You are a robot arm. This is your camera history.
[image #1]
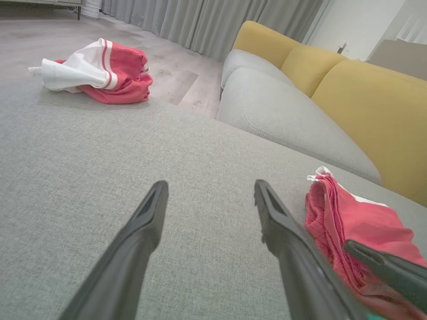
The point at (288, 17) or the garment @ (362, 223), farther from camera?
The point at (288, 17) is the more distant one.
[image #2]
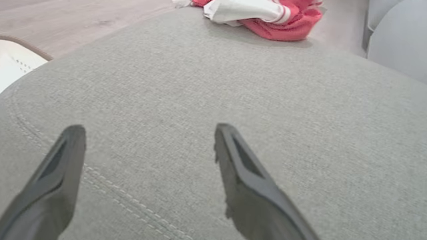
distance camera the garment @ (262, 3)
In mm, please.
About 469 mm from the camera.
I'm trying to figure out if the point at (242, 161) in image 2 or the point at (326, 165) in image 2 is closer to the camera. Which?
The point at (242, 161) in image 2 is closest.
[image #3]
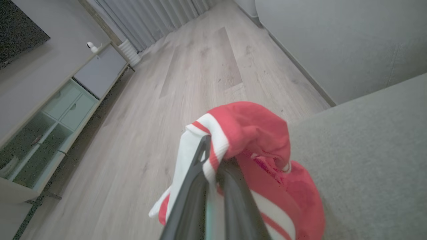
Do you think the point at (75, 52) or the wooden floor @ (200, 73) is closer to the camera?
Closer: the wooden floor @ (200, 73)
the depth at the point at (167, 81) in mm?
The camera is 1580 mm from the point at (167, 81).
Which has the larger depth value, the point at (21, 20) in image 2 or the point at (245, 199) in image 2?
The point at (21, 20) in image 2 is the farther one.
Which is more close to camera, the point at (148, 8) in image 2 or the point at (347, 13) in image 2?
The point at (148, 8) in image 2 sits closer.
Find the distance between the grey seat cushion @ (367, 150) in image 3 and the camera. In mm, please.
Roughly 170 mm from the viewpoint.
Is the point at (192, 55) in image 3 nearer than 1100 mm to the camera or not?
no
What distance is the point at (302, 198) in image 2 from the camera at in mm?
That's 269 mm.
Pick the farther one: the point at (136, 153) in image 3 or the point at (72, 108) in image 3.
The point at (72, 108) in image 3 lies farther out.
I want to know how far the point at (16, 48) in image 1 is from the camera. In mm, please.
1270 mm from the camera.
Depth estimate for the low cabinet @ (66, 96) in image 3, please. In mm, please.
About 1435 mm.
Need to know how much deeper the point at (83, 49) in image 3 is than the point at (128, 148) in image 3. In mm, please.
Something like 903 mm.
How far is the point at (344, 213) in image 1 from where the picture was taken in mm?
It's 261 mm away.
